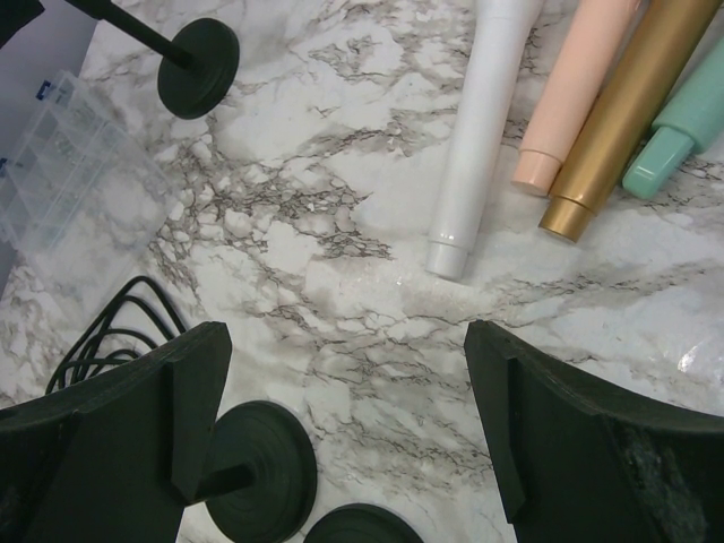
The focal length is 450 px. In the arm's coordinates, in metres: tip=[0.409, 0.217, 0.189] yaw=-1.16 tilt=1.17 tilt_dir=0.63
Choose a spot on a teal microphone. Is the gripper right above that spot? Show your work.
Teal microphone: pixel (690, 123)
Going straight down, the gripper lands at: (474, 358)
Error right in the picture ≈ 0.134 m
Error up in the picture ≈ 0.116 m
Picture right, in the arm's axes = (cos(yaw), sin(yaw)) = (cos(-1.16), sin(-1.16)) = (0.399, -0.917)
Picture up, in the arm's axes = (-sin(yaw), cos(yaw)) = (0.917, 0.399)
Move = error right · picture right + error up · picture up = 0.134 · (0.399, -0.917) + 0.116 · (0.917, 0.399) = (0.160, -0.077) m
Target = tip + move = (0.409, 0.217) + (0.160, -0.077) = (0.569, 0.140) m
Length of the move = √(0.160² + (-0.077)²) = 0.178 m
Lined up (within 0.02 m)? 0.178 ≥ 0.02, so no
